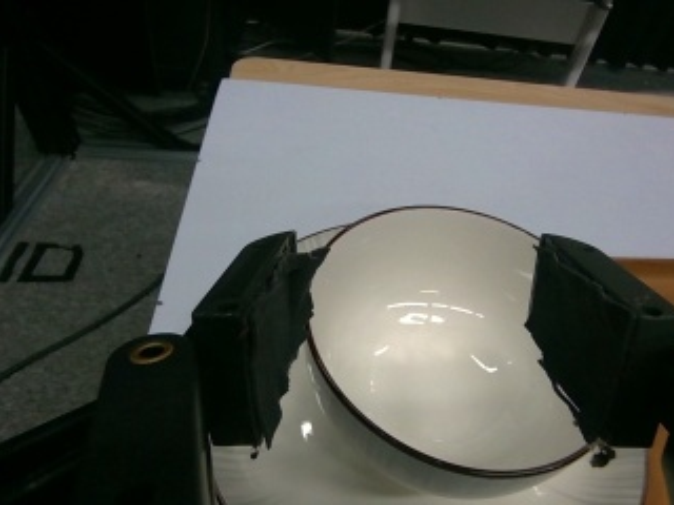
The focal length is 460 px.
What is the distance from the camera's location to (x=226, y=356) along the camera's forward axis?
0.233ft

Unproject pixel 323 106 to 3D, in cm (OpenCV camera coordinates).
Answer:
(-1.1, -12.6, 39.6)

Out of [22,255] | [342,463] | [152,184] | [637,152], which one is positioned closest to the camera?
[342,463]

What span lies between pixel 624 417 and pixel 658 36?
9.050 feet

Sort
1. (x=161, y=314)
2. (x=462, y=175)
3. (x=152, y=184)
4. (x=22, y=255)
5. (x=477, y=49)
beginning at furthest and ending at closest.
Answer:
(x=477, y=49) > (x=152, y=184) > (x=22, y=255) > (x=462, y=175) > (x=161, y=314)

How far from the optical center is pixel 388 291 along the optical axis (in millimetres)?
204

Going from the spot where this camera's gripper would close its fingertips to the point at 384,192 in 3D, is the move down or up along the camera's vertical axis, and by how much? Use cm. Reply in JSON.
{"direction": "up", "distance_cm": 4.4}

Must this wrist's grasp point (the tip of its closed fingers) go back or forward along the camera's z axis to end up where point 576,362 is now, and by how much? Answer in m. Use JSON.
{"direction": "back", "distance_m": 0.029}

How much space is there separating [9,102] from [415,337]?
53.93 inches

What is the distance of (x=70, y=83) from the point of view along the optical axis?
1.37m

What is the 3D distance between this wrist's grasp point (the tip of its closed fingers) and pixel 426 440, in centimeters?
11.2

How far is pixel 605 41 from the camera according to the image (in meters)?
2.13

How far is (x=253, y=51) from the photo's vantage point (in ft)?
5.06

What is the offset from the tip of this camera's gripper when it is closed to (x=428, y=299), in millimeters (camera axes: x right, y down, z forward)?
(24, 20, 100)

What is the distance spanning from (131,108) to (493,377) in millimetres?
1405

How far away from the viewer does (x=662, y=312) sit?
0.216ft

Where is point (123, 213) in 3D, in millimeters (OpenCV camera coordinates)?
(-549, -101, 1228)

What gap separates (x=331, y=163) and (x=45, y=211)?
45.09 inches

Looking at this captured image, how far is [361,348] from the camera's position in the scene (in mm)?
205

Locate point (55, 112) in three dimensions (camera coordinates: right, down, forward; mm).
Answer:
(-774, -388, 1325)

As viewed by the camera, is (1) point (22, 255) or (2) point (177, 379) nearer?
(2) point (177, 379)

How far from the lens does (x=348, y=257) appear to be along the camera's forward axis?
0.612 feet

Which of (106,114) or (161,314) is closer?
(161,314)

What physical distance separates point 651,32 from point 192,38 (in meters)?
2.13

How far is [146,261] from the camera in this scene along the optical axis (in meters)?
1.12

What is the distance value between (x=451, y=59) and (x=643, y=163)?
1.76m

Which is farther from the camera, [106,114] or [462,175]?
[106,114]
